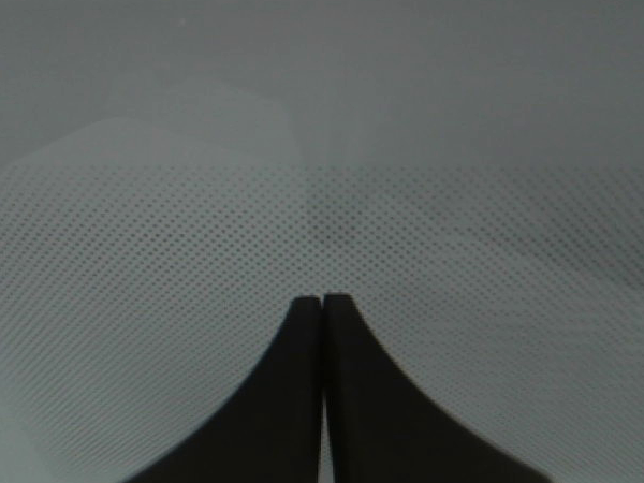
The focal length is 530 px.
I want the one farther from the camera, the point at (18, 477) or the point at (264, 410). Tell me briefly. The point at (18, 477), I'd say.
Can you estimate how far the point at (214, 426) is from the point at (18, 477)? Tell me briefly. Roughly 22.1 cm in a straight line.
From where this photo was taken, how far away is the point at (125, 353)? Tell me briefly. 21.9 cm or so.
Quick check: how far is the point at (375, 385) from the point at (264, 410)? Tell me briefly. About 1.7 cm, straight-line.
Does the point at (375, 385) or the point at (146, 336) sit farther from the camera? Tell me briefly. The point at (146, 336), by depth.
which of the point at (242, 369) and the point at (214, 426) does the camera see from farther away
Tell me briefly. That's the point at (242, 369).
What distance separates the point at (125, 353) from the point at (242, 369)? Tell me briefly. Just about 4.8 cm.
